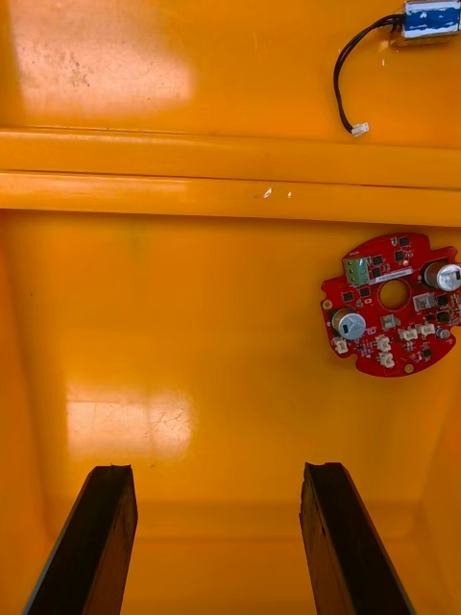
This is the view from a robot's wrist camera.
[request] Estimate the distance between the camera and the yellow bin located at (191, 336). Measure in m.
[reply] 0.247 meters
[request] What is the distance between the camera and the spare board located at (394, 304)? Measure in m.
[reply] 0.240 meters
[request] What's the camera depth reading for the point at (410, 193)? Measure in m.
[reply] 0.158 meters
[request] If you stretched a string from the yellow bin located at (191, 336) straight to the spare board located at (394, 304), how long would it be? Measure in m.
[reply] 0.132 meters
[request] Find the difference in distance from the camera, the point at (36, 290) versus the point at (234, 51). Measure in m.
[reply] 0.040 meters
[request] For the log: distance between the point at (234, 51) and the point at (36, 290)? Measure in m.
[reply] 0.179 meters
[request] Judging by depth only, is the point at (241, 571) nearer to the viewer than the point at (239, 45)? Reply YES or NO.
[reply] NO
